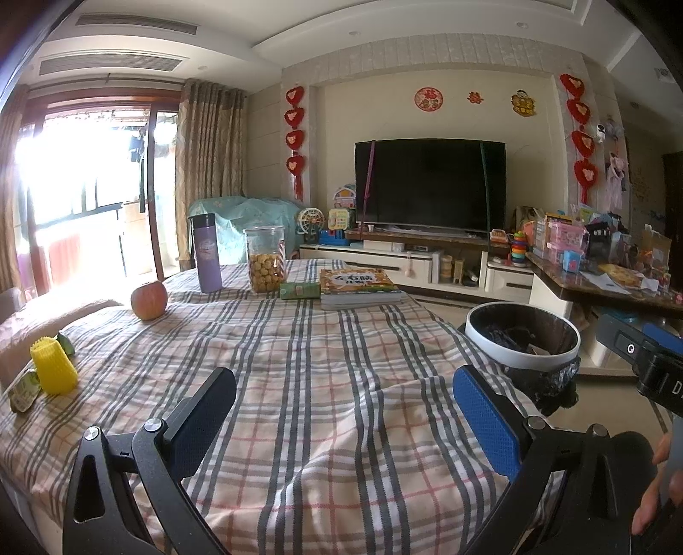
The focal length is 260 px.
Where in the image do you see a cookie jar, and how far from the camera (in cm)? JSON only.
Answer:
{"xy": [265, 259], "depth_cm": 58.6}

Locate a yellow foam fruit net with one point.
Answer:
(53, 370)

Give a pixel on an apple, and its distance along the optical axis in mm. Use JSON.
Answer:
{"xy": [148, 299], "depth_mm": 440}

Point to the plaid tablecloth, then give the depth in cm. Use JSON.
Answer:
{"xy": [298, 363], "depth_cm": 32.9}

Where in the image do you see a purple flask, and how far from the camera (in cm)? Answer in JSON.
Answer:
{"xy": [206, 253], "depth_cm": 57.9}

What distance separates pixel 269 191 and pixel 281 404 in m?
2.868

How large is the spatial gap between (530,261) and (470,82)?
1.625 m

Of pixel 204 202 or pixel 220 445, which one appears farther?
pixel 204 202

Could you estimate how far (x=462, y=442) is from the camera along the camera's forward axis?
7.83 inches

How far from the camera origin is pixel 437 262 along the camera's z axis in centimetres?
181.0

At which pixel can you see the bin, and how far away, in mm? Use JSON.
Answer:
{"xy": [521, 337], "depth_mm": 392}

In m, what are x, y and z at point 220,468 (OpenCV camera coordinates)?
(-0.110, 0.154, 0.172)

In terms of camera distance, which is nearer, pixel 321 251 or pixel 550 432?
pixel 550 432

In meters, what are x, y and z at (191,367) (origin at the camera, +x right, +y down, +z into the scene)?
(-0.213, 0.104, 0.309)

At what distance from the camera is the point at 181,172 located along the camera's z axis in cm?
201.4

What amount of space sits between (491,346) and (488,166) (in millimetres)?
1781

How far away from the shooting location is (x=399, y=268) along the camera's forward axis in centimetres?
193.7

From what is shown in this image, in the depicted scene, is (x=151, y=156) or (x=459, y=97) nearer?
(x=459, y=97)

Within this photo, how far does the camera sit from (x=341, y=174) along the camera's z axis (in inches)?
90.95

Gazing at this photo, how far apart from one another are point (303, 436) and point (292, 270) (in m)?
0.595

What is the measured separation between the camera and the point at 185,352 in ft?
1.098

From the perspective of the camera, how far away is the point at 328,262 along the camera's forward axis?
835mm

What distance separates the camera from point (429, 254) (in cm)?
183.8
